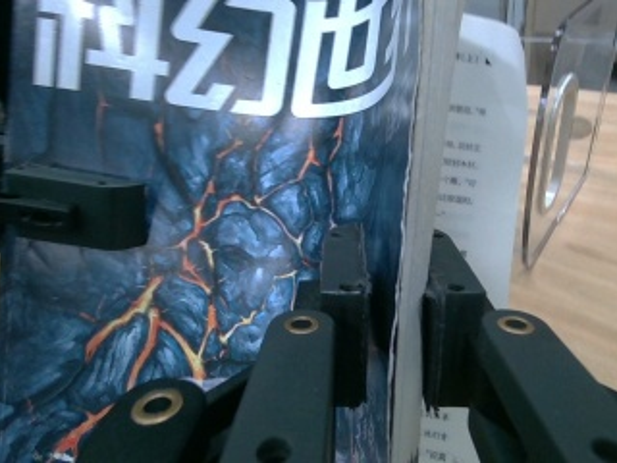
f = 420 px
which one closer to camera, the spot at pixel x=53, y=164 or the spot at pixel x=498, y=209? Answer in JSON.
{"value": "spot at pixel x=498, y=209"}
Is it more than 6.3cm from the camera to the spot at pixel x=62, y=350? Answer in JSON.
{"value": true}
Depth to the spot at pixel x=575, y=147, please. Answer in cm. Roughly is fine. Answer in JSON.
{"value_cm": 26}
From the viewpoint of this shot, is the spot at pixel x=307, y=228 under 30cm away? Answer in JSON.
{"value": true}
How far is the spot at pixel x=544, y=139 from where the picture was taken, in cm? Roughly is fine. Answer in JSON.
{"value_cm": 19}
